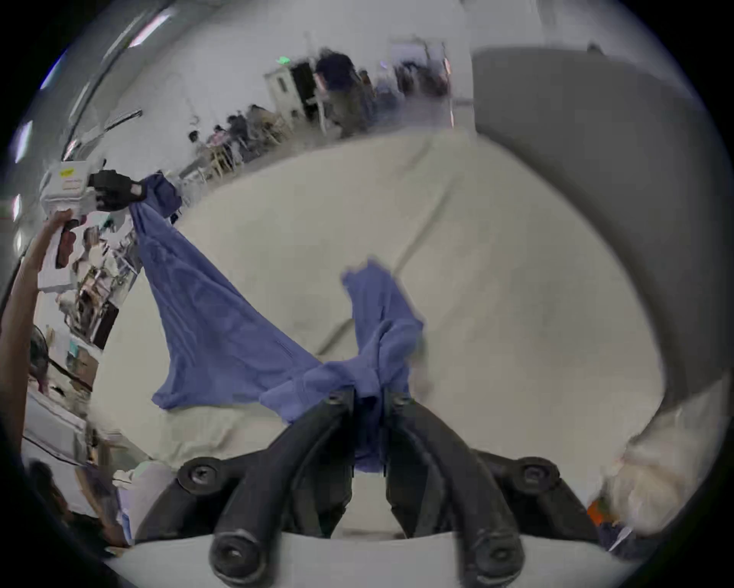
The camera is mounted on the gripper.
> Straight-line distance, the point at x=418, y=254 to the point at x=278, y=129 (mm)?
5665 millimetres
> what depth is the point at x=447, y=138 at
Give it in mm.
838 millimetres
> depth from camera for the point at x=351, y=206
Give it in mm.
576 millimetres
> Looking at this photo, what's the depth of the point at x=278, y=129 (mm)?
3952 millimetres
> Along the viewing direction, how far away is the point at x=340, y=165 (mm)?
805 millimetres
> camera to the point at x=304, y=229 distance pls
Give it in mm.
554 millimetres
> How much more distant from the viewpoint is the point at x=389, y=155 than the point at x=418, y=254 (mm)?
350 millimetres
